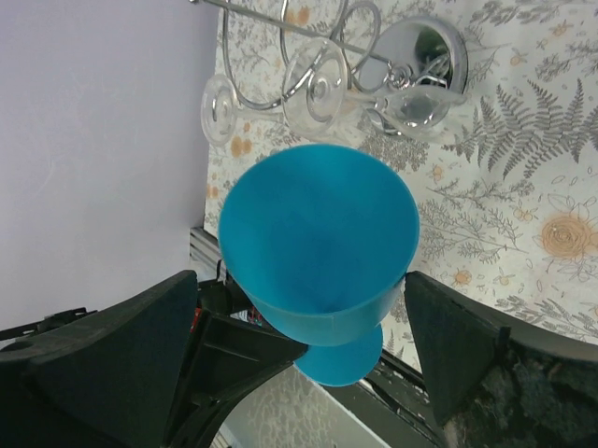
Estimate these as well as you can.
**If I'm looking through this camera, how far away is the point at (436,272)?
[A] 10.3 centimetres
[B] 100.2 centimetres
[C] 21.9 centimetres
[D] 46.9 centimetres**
D

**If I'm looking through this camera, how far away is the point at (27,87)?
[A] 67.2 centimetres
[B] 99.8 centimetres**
A

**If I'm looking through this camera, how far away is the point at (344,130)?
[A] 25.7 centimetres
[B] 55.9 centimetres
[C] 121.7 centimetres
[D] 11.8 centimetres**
B

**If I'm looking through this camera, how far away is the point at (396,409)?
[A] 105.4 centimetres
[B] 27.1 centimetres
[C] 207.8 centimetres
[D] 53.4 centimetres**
D

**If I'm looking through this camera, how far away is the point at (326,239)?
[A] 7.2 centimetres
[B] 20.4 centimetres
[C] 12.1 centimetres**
B

